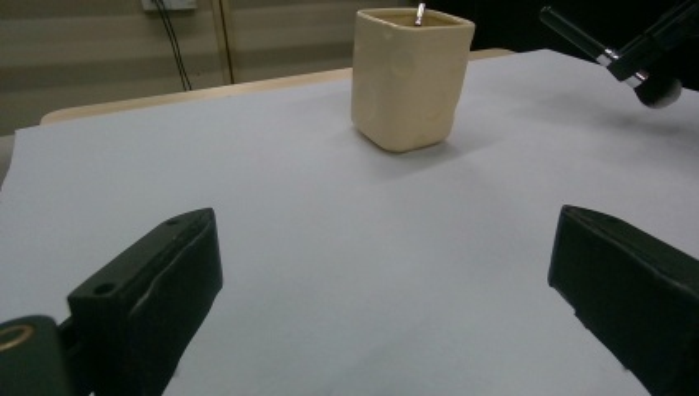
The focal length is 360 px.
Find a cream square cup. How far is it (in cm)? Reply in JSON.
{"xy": [411, 58], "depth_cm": 27.3}
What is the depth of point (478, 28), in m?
1.456
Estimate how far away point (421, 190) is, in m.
0.288
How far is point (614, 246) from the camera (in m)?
0.074
